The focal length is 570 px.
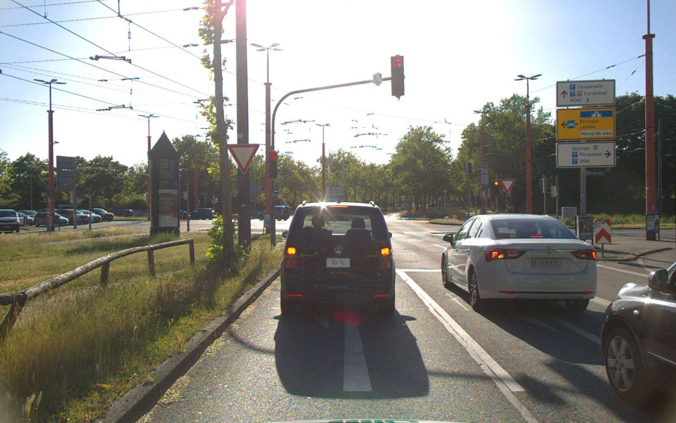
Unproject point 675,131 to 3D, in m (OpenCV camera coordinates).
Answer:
(35.66, -7.82, 61.09)

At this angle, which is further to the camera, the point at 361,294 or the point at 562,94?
the point at 562,94

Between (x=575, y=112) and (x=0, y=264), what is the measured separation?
20.4m

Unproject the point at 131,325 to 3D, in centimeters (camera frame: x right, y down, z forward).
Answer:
(-231, 121, 618)

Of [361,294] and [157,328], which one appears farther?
[361,294]

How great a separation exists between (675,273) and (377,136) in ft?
107

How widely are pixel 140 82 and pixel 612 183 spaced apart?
192 ft

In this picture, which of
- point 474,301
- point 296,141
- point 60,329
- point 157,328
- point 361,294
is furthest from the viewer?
point 296,141

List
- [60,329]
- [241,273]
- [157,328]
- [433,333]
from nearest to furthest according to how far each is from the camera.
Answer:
1. [60,329]
2. [157,328]
3. [433,333]
4. [241,273]

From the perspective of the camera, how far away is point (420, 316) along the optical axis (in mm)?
8342

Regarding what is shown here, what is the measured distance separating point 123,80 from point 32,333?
1889cm

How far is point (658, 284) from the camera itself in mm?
4278

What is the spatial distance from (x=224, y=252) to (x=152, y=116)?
63710 millimetres

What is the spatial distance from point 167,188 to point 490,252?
2426 cm

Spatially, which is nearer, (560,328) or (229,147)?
(560,328)

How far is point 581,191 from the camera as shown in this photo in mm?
75174

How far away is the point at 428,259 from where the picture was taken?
17.9m

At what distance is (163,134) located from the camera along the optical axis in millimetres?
30230

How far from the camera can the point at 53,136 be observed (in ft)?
165

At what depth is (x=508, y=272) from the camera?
8.21m

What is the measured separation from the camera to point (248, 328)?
756 cm

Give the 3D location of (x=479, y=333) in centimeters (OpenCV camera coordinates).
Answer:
(170, 150, 714)

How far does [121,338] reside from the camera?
5977 millimetres
